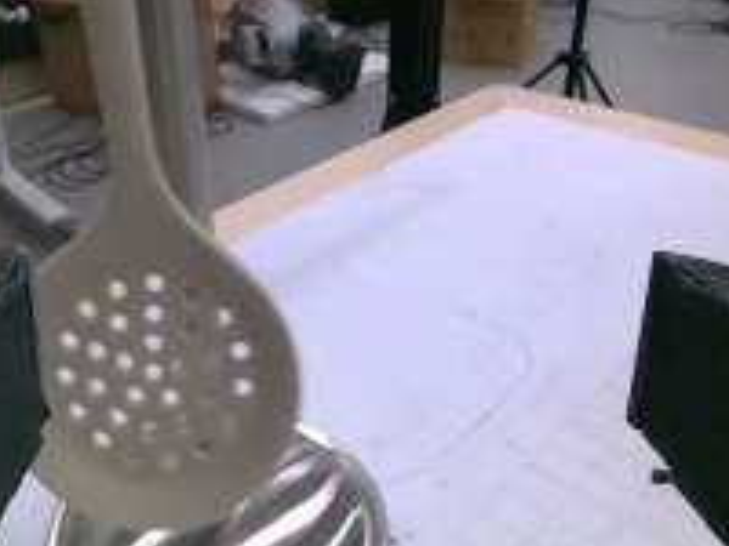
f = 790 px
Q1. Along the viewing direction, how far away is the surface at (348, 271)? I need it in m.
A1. 0.531 m

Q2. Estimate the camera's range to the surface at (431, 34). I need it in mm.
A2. 1641 mm

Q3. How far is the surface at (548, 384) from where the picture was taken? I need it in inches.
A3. 17.3 in

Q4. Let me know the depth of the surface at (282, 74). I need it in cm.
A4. 264.1 cm

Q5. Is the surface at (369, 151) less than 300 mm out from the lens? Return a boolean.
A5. false

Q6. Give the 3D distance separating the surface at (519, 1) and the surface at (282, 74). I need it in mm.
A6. 854 mm

